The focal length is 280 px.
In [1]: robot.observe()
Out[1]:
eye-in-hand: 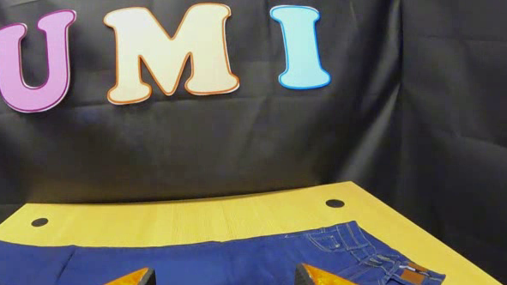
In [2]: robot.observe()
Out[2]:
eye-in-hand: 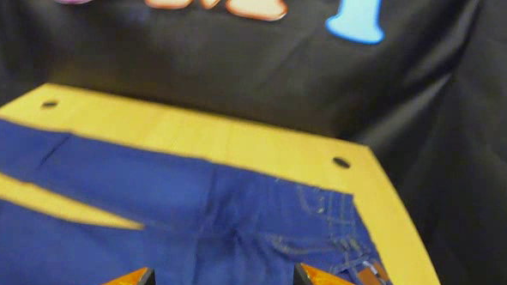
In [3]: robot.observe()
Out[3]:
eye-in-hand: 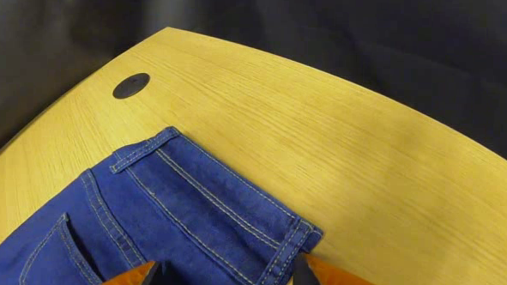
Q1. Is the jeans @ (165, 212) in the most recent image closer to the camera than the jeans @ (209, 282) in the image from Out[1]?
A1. Yes.

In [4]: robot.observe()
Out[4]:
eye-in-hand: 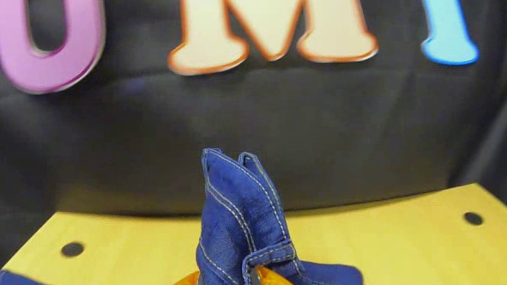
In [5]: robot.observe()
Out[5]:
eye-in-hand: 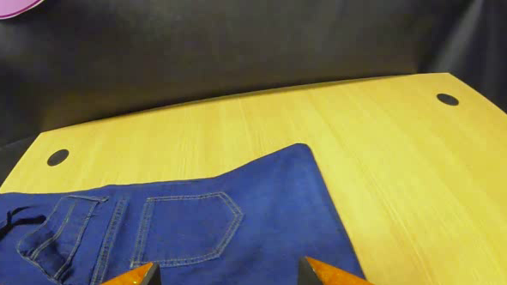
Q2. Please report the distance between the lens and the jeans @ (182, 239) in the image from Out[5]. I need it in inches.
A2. Approximately 11.5 inches.

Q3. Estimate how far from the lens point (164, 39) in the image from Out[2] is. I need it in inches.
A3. Approximately 23.6 inches.

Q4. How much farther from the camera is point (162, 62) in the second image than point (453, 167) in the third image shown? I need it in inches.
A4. 19.4 inches.

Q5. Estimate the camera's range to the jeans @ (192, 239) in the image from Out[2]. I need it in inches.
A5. Approximately 13.8 inches.

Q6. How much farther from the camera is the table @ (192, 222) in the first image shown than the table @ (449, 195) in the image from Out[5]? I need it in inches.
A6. 10.9 inches.

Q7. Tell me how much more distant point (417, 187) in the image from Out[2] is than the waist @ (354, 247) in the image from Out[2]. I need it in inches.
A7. Approximately 18.6 inches.

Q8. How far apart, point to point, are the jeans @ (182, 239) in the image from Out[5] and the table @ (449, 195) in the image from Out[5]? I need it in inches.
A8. Approximately 14.7 inches.

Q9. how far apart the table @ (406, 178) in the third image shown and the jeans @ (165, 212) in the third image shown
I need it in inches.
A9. Approximately 5.8 inches.

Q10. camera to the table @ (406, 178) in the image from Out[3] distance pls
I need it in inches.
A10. Approximately 5.7 inches.

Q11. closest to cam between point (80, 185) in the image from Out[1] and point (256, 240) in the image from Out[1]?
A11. Point (256, 240) in the image from Out[1].

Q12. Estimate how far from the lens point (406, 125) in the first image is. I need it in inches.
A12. Approximately 35.5 inches.

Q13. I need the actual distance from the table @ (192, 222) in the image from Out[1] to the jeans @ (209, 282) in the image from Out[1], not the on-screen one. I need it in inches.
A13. Approximately 9.1 inches.

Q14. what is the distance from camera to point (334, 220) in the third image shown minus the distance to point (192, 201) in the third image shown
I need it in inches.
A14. Approximately -0.9 inches.

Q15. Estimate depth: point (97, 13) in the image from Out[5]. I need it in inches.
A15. Approximately 16.2 inches.

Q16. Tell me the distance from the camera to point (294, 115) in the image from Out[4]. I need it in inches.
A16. Approximately 12.8 inches.

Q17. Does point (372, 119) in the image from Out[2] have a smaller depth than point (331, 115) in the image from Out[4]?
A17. No.

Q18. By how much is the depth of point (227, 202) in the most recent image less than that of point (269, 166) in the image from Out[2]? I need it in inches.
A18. 10.0 inches.

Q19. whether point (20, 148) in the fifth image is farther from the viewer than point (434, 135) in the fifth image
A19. Yes.

